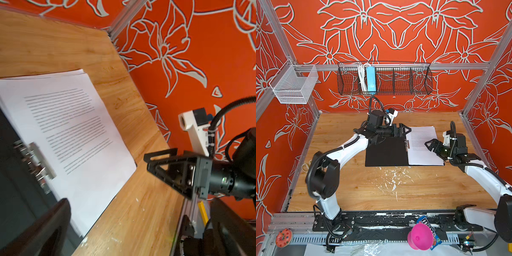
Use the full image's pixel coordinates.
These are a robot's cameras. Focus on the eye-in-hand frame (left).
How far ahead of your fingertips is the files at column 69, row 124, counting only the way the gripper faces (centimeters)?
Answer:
23.0
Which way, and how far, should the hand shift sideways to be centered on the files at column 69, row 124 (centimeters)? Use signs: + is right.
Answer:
-15.6
